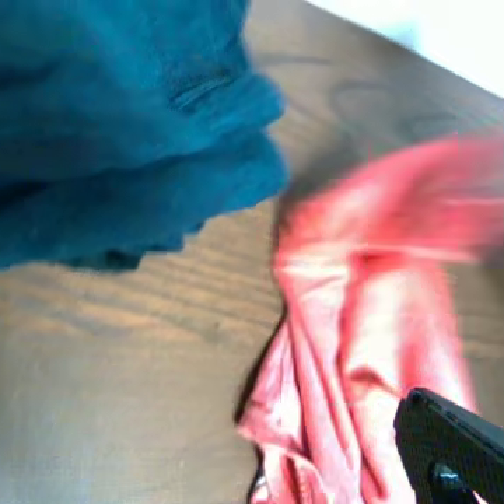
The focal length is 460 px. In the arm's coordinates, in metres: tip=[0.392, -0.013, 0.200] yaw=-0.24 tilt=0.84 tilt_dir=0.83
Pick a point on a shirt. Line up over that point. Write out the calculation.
Shirt: pixel (356, 322)
Spot straight below the gripper: (26, 382)
Error right in the picture ≈ 0.257 m
Error up in the picture ≈ 0.048 m
Picture right, in the arm's axes = (cos(yaw), sin(yaw)) = (cos(-0.24), sin(-0.24)) = (0.971, -0.238)
Picture up, in the arm's axes = (-sin(yaw), cos(yaw)) = (0.238, 0.971)
Move = error right * picture right + error up * picture up = 0.257 * (0.971, -0.238) + 0.048 * (0.238, 0.971) = (0.261, -0.015) m
Target = tip + move = (0.392, -0.013) + (0.261, -0.015) = (0.653, -0.028) m
Distance to move = sqrt(0.261^2 + (-0.015)^2) = 0.261 m
Lined up to begin with (within 0.02 m)? 0.261 >= 0.02, so no
